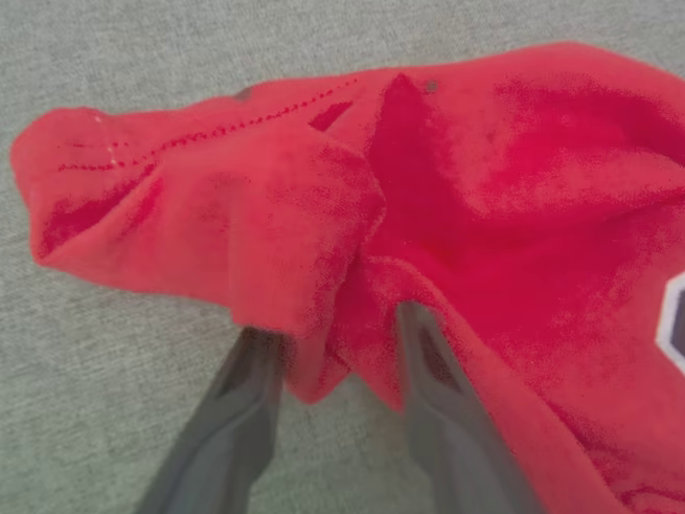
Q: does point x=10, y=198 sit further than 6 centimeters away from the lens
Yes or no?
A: yes
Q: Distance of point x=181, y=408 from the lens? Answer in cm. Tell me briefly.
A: Maybe 11.6 centimeters.
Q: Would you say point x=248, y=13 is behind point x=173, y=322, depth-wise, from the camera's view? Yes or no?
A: yes
